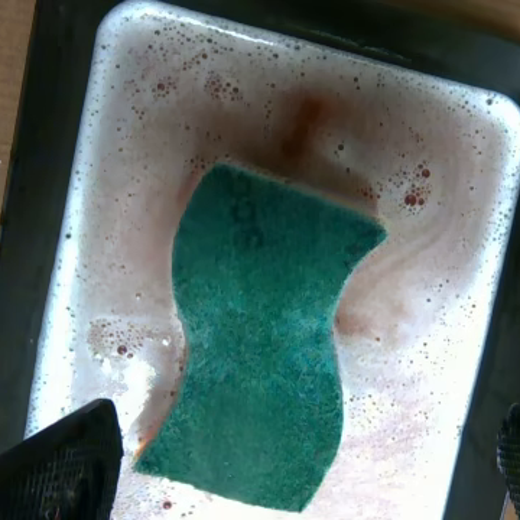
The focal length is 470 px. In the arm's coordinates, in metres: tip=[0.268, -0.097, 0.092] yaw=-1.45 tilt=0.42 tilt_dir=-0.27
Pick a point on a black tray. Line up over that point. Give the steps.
Black tray: at (405, 38)
Going straight down, the gripper lands at: (270, 333)
Offset right in the picture: about 0.051 m
Offset up in the picture: about 0.114 m
Picture right, in the arm's axes = (cos(yaw), sin(yaw)) = (cos(-1.45), sin(-1.45)) = (0.121, -0.993)
Picture up, in the arm's axes = (-sin(yaw), cos(yaw)) = (0.993, 0.121)
Move = offset right * picture right + offset up * picture up = 0.051 * (0.121, -0.993) + 0.114 * (0.993, 0.121) = (0.119, -0.037) m
Goal = tip + move = (0.268, -0.097) + (0.119, -0.037) = (0.387, -0.134) m
Length of the move = sqrt(0.119^2 + (-0.037)^2) = 0.125 m
Lined up already (within 0.02 m)? 0.125 >= 0.02, so no
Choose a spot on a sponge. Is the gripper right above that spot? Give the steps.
Sponge: at (270, 246)
Going straight down, the gripper lands at: (270, 333)
Offset right in the picture: about 0.000 m
Offset up in the picture: about 0.033 m
Picture right, in the arm's axes = (cos(yaw), sin(yaw)) = (cos(-1.45), sin(-1.45)) = (0.121, -0.993)
Picture up, in the arm's axes = (-sin(yaw), cos(yaw)) = (0.993, 0.121)
Move = offset right * picture right + offset up * picture up = 0.000 * (0.121, -0.993) + 0.033 * (0.993, 0.121) = (0.033, 0.004) m
Goal = tip + move = (0.268, -0.097) + (0.033, 0.004) = (0.301, -0.093) m
Length of the move = sqrt(0.033^2 + 0.004^2) = 0.033 m
Lined up (within 0.02 m)? 0.033 >= 0.02, so no
